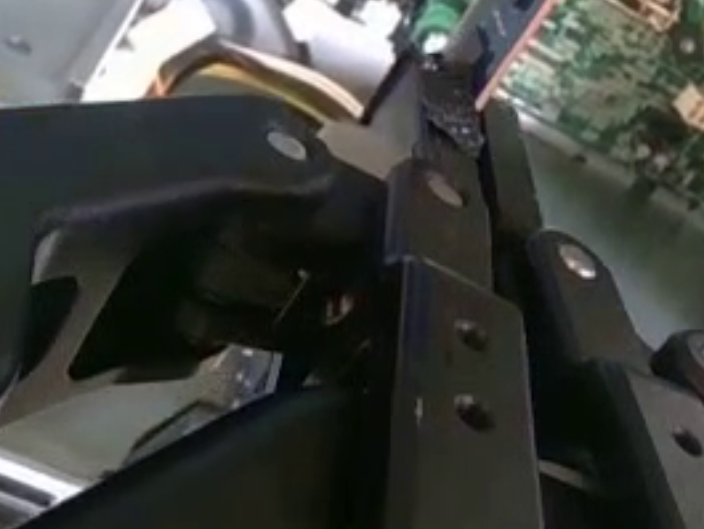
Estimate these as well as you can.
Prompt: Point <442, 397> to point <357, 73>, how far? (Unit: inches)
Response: Close to 11.8 in.

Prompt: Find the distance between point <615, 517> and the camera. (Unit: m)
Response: Point <615, 517> sits about 0.087 m away.

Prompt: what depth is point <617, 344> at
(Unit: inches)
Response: Close to 4.3 in.

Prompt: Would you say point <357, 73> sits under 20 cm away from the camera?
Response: no

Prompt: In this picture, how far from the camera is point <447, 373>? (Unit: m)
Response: Somewhere near 0.086 m.

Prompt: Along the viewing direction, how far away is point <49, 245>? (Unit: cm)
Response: It's roughly 8.5 cm from the lens.

